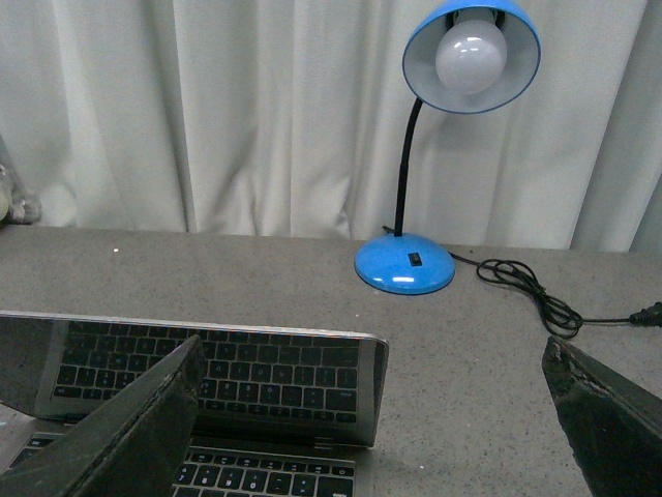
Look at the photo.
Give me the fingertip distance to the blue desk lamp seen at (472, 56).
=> 0.333 m
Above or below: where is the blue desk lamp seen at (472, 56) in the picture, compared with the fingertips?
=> above
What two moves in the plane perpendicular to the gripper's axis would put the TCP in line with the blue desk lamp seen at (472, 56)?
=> 0.111 m right; 0.041 m up
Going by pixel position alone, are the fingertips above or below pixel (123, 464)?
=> above
